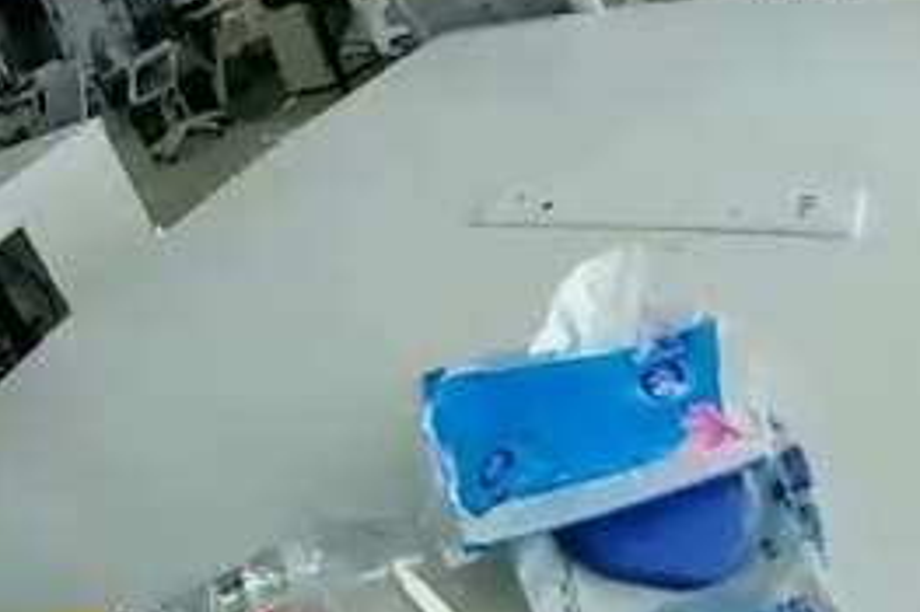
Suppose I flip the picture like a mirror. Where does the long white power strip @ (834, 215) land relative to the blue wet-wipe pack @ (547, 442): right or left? left
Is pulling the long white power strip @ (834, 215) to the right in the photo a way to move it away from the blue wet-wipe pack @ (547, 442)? yes
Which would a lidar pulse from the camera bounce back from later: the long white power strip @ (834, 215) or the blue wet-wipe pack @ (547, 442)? the long white power strip
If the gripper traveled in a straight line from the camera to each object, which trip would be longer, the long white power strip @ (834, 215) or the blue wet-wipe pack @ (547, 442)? the long white power strip
